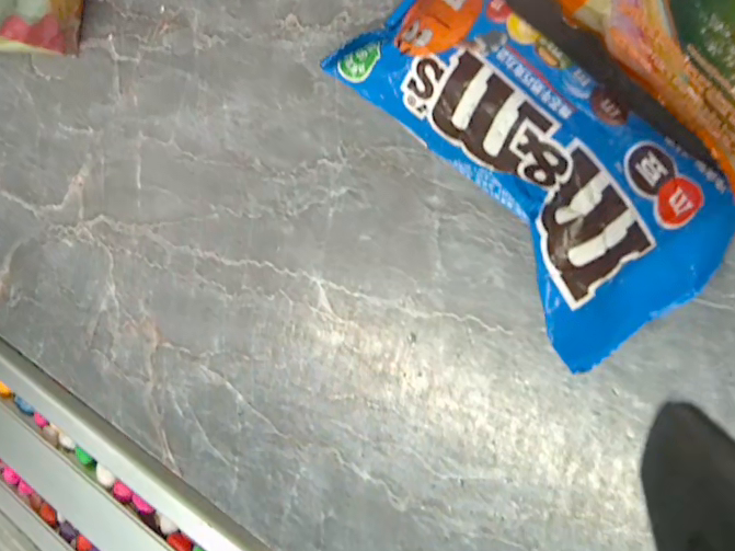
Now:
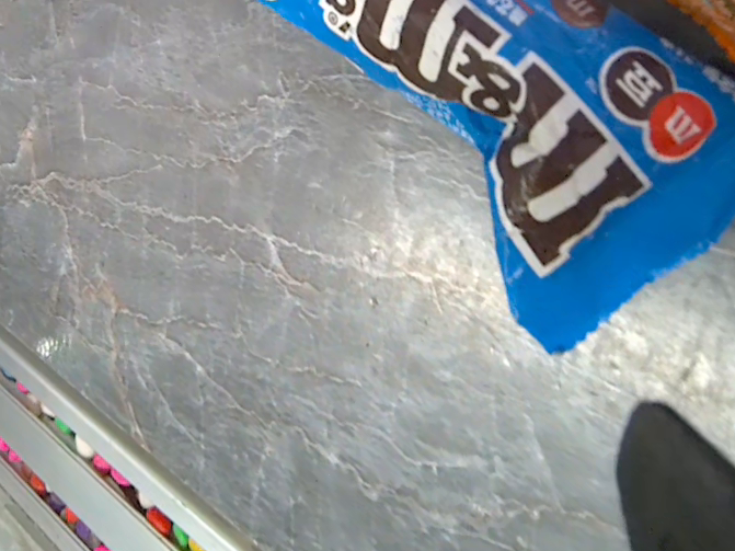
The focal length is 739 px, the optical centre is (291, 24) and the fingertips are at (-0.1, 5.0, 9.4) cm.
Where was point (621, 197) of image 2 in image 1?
[635, 252]
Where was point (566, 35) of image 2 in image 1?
[601, 129]
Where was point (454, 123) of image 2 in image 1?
[497, 191]
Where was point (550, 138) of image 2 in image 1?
[588, 203]
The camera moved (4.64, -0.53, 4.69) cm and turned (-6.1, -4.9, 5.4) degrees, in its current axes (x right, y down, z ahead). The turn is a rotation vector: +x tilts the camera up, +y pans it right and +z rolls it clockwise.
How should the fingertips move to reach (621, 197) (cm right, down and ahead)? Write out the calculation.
Same point in image 1: (635, 252)
Lens distortion: small
Without the rotation = (635, 252) rotated by (6.1, 4.9, -5.4) degrees = (722, 140)
Parallax in x = 722 - 621 = 101 px
Pixels from centre = 722 - 291 = 431 px
Depth = (focal length · move right - pixels from centre · move ahead) / parallax = (739 · 4.64 - 431 · 4.69) / 101 = (3428.96 - 2021.39) / 101 = 1407.57 / 101 = 13.9 cm
Right of the camera ≈ 6.2 cm
Down from the camera ≈ 3.1 cm
Offset = (right, down, depth) - fingertips = (6.2, 3.1, 13.9) - (-0.1, 5.0, 9.4) = (6.3, -1.9, 4.5) cm
Between the fingers? no
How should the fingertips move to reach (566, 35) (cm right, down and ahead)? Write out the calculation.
Same point in image 1: (601, 129)
Lens distortion: small
Without the rotation = (601, 129) rotated by (6.1, 4.9, -5.4) degrees = (681, 19)
Parallax in x = 681 - 566 = 115 px
Pixels from centre = 681 - 291 = 390 px
Depth = (focal length · move right - pixels from centre · move ahead) / parallax = (739 · 4.64 - 390 · 4.69) / 115 = (3428.96 - 1829.1) / 115 = 1599.86 / 115 = 13.9 cm
Right of the camera = (x - centre x) · depth / focal length = (566 - 291) · 13.9 / 739 = 5.2 cm
Down from the camera = (y - centre y) · depth / focal length = (35 - 24) · 13.9 / 739 = 0.2 cm
Offset = (right, down, depth) - fingertips = (5.2, 0.2, 13.9) - (-0.1, 5.0, 9.4) = (5.3, -4.8, 4.5) cm
Between the fingers? no
